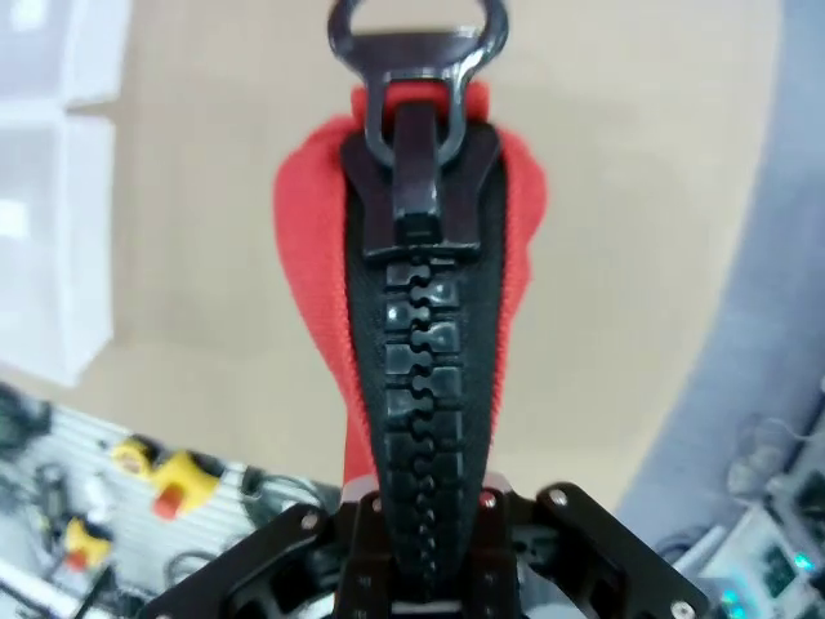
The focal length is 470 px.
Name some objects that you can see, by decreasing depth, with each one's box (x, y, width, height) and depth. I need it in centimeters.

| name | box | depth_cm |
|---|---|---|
| black cable | [654, 525, 56, 39] | 166.6 |
| black cable | [164, 551, 53, 37] | 69.4 |
| yellow and black tool | [64, 517, 48, 54] | 62.8 |
| black cable | [240, 467, 87, 62] | 57.7 |
| white plastic bin | [0, 111, 115, 275] | 30.6 |

